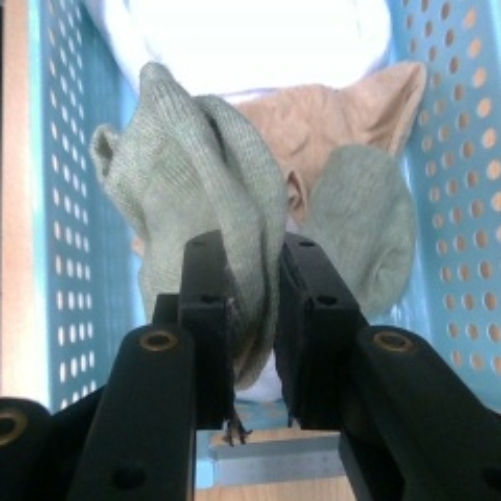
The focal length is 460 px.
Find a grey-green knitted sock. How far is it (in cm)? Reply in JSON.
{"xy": [360, 224], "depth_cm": 22.0}
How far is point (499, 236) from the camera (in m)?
0.206
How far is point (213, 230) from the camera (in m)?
0.114
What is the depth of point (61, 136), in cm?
21.1
